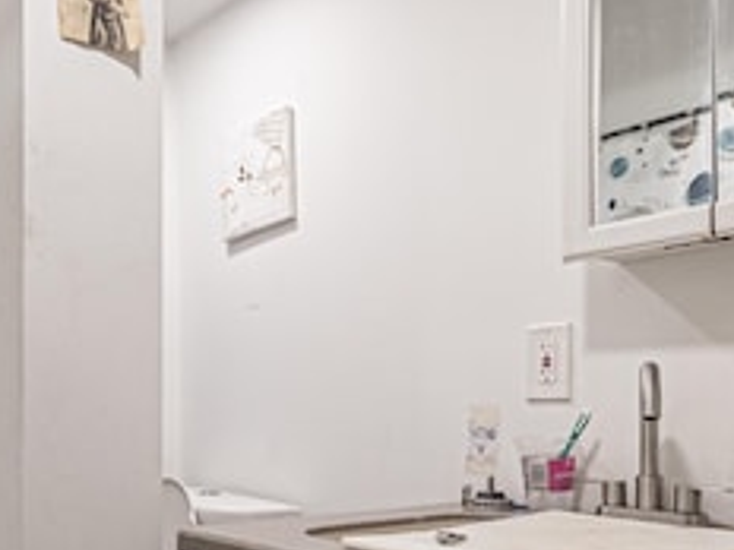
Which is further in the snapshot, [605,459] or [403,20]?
[403,20]

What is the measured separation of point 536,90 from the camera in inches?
63.9

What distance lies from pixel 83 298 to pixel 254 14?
1345 millimetres

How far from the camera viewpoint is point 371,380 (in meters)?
1.83

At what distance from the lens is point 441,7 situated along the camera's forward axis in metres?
1.83

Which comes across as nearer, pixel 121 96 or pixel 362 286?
pixel 121 96

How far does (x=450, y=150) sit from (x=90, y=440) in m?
0.96

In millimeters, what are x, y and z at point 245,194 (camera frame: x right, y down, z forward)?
(-351, -208, 2227)

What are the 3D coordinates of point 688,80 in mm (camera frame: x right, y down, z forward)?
(453, -271, 1391)

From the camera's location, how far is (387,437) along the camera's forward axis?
5.83ft

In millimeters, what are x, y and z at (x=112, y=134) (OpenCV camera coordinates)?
(-410, -217, 1265)

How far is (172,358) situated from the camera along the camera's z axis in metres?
2.44

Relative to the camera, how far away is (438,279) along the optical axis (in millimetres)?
1734

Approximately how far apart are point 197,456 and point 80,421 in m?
1.23

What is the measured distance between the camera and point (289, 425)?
2.02 meters

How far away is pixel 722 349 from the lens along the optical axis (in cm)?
134

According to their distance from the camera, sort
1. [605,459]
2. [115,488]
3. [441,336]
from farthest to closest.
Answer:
[441,336], [605,459], [115,488]

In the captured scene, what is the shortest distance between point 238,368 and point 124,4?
113cm

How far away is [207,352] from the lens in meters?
2.34

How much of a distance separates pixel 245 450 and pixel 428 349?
0.69m

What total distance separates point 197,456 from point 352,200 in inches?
36.5

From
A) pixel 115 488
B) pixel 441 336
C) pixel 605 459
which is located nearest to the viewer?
pixel 115 488

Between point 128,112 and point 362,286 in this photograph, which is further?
point 362,286
